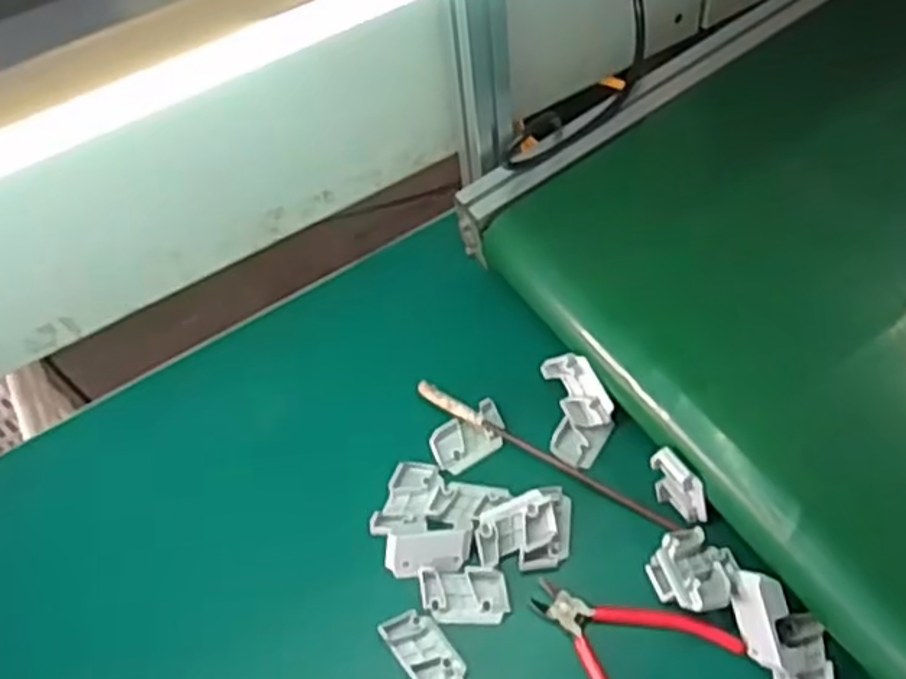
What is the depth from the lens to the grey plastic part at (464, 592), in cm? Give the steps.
Edges: (420, 596), (509, 596)
Actual span across the line of sight ~ 6.6 cm
Apparent span = 509 - 420 = 89 px
Focal length ~ 860 px
Distance from the camera = focal length * actual span / apparent span = 860 * 6.6 / 89 = 63.8 cm
